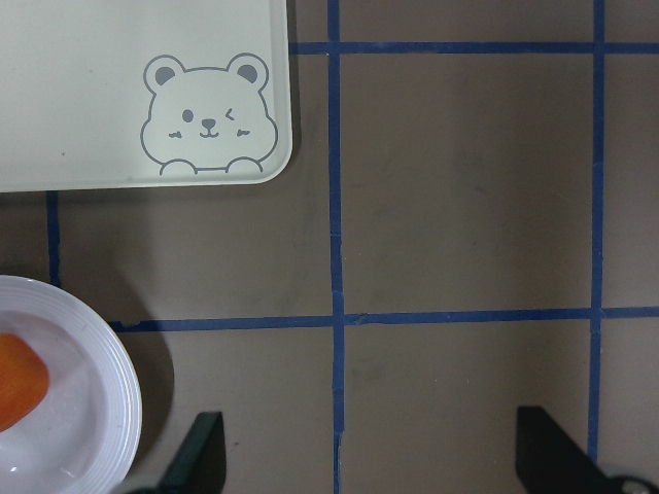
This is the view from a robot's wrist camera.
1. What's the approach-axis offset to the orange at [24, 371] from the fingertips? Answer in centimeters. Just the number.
20.6
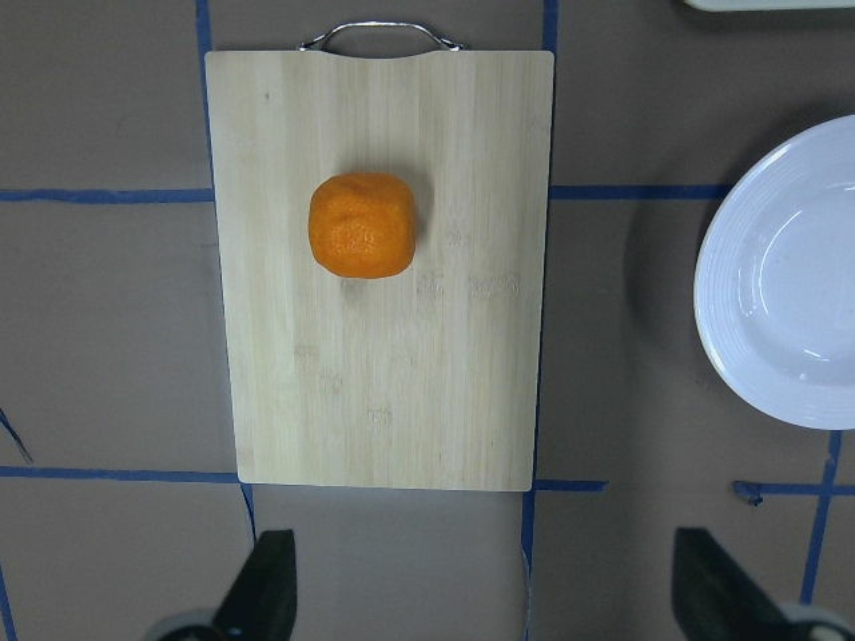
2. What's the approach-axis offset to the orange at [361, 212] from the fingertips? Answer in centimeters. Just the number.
23.9
